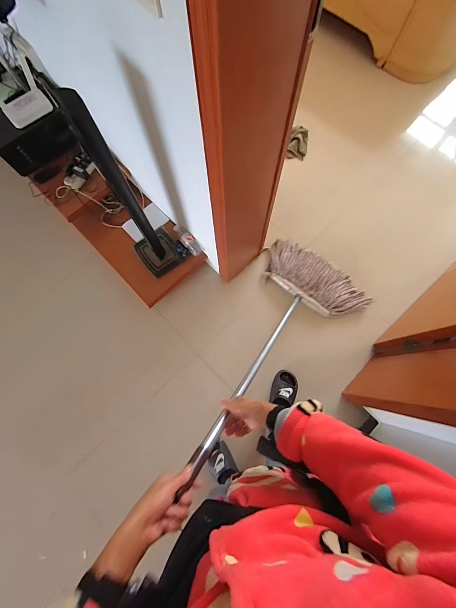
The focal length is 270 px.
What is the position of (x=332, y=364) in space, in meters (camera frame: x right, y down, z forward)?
(0.618, 0.359, 1.580)

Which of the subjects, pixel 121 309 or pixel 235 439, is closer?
pixel 235 439

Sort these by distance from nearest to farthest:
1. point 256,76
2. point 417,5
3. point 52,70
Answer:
point 256,76 < point 52,70 < point 417,5

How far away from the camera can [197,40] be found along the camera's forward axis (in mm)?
430

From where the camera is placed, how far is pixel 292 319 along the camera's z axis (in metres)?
1.63

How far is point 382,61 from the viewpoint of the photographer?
202.8cm

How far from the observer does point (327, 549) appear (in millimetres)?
268

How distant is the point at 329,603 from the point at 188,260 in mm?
1339

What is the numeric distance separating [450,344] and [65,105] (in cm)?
150.9

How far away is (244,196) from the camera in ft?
2.91

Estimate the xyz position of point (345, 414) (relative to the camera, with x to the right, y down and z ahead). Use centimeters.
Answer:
(63.3, 59.8, 144.5)

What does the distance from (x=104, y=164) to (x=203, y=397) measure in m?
1.16

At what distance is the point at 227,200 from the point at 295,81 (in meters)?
0.32

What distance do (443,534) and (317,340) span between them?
145.8cm

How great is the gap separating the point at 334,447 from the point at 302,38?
742 mm

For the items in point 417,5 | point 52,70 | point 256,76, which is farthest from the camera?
point 417,5

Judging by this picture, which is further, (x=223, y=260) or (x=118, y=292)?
(x=118, y=292)

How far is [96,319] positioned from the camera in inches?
61.93

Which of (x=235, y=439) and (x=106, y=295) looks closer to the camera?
(x=235, y=439)

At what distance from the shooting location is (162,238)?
1473 mm

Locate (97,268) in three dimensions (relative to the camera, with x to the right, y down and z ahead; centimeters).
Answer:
(-77.7, -21.3, 159.0)

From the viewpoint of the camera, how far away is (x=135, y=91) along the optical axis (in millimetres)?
711

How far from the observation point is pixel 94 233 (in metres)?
1.51
